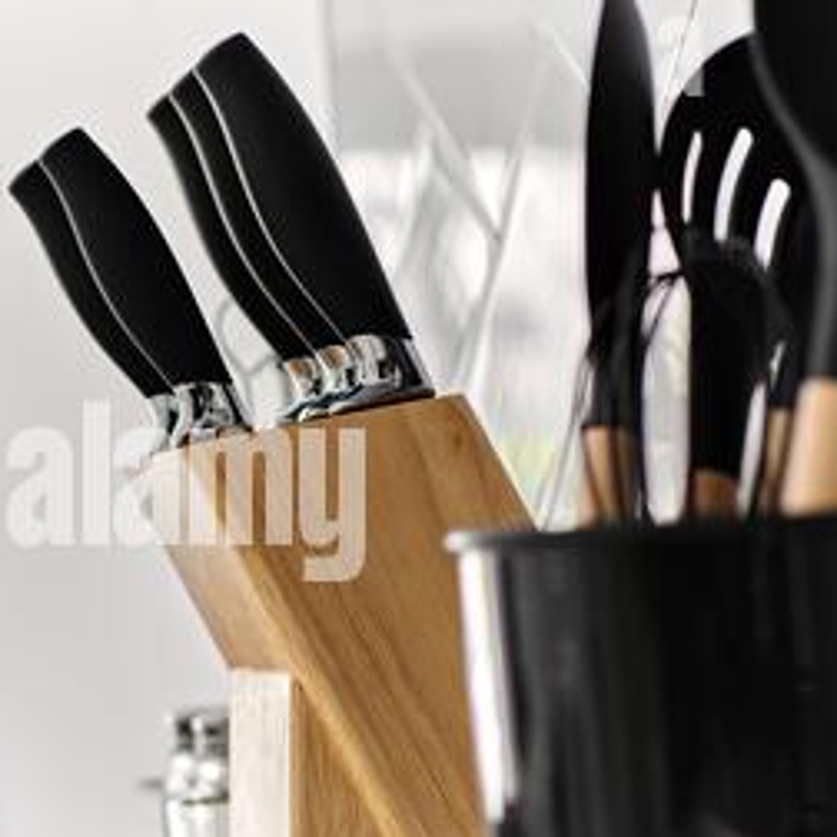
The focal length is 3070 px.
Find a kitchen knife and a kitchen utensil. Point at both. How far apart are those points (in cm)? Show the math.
Kitchen knife: pixel (313, 217), depth ≈ 113.1 cm
Kitchen utensil: pixel (722, 260), depth ≈ 105.8 cm
Offset in the image plane ≈ 13.9 cm
Depth offset = 113.1 − 105.8 = 7.3 cm
Straight-line distance = √(offset in the image plane² + depth offset²) = √(13.9² + 7.3²) = 15.7 cm
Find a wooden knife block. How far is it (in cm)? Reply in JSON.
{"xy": [350, 712], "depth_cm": 110.7}
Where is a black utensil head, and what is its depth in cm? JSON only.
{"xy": [715, 144], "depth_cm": 111.0}
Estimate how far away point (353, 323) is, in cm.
113.8
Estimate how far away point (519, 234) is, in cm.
168.4
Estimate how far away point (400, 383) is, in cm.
114.1
